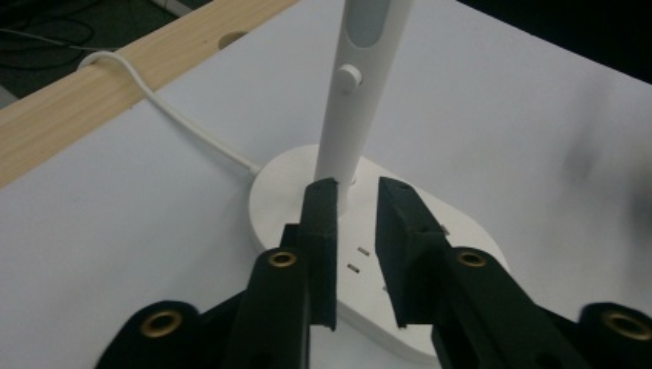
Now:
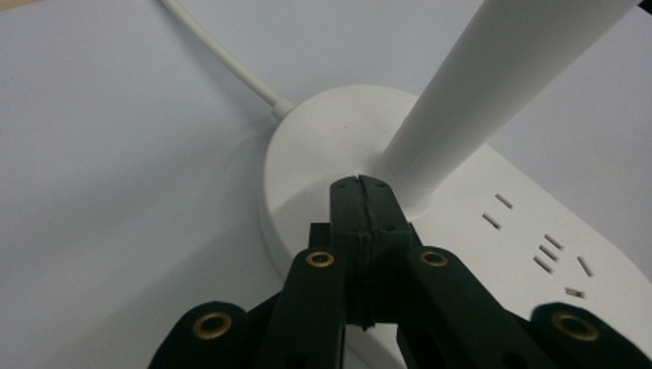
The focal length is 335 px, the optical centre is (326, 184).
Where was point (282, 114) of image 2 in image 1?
[255, 173]
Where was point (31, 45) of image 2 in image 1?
[91, 160]
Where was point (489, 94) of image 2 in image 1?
[341, 159]
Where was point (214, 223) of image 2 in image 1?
[226, 248]
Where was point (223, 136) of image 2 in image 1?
[221, 193]
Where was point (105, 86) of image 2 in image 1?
[141, 177]
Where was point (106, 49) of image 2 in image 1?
[137, 152]
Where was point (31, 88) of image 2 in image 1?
[98, 187]
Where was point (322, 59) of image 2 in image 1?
[277, 127]
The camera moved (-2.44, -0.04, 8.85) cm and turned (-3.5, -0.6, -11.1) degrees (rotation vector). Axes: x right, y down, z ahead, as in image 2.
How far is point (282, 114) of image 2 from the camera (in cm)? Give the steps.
Same point in image 1: (255, 173)
Lens distortion: small
With the camera's turn undone = (255, 173) rotated by (3.5, 0.6, 11.1) degrees = (264, 139)
Shift in y = 139 − 114 = 25 px
Pixels from centre = 139 − 184 = -45 px
Depth = (focal length × move down − pixels from centre × move ahead) / shift = (335 × (-0.04) − (-45) × 8.85) / 25 = (-13.4 − (-398.25)) / 25 = 384.85 / 25 = 15.4 cm
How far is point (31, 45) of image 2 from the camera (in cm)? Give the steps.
Same point in image 1: (91, 160)
Lens distortion: small
With the camera's turn undone = (91, 160) rotated by (3.5, 0.6, 11.1) degrees = (105, 95)
Shift in x = 105 − 31 = 74 px
Pixels from centre = 105 − 326 = -221 px
Depth = (focal length × move right − pixels from centre × move ahead) / shift = (335 × (-2.44) − (-221) × 8.85) / 74 = (-817.4 − (-1955.85)) / 74 = 1138.45 / 74 = 15.4 cm
